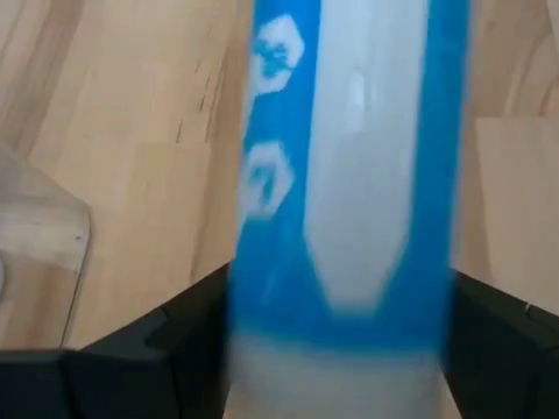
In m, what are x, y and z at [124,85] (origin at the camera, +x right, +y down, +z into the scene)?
(-0.097, -0.077, 0.241)

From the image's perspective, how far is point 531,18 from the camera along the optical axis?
20.8cm

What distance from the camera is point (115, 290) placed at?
193 mm

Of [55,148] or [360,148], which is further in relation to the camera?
[55,148]

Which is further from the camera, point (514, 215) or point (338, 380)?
point (514, 215)

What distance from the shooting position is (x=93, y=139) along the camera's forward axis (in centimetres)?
23.0

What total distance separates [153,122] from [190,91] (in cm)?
2.9

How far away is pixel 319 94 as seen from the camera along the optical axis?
80mm

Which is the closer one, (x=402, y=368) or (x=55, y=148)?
(x=402, y=368)

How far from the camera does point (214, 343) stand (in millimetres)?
78

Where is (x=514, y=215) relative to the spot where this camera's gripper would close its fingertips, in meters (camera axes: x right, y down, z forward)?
(0.095, -0.017, 0.062)

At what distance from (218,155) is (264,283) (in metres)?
0.14

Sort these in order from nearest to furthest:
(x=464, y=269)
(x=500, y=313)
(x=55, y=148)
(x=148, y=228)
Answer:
(x=500, y=313)
(x=464, y=269)
(x=148, y=228)
(x=55, y=148)

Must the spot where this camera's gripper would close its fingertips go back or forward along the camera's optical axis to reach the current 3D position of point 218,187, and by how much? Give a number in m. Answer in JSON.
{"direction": "forward", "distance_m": 0.095}

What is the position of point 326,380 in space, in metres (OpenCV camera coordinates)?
(0.010, 0.036, 0.079)

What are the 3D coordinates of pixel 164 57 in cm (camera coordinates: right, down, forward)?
(-7.2, -9.6, 24.3)

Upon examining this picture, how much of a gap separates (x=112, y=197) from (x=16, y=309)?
0.240 feet

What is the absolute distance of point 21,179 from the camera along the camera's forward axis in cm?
22.8

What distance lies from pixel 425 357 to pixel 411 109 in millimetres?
53

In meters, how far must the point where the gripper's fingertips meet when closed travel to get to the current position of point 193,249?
0.10

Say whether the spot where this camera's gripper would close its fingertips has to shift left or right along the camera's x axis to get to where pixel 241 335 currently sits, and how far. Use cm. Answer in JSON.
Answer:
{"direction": "left", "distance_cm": 2.4}

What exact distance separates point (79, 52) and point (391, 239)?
0.863ft

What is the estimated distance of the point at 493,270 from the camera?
0.539 ft

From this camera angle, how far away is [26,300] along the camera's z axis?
0.20 metres

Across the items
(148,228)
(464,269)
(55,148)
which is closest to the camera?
(464,269)

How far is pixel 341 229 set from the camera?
0.255ft

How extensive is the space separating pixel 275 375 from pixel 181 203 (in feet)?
0.46
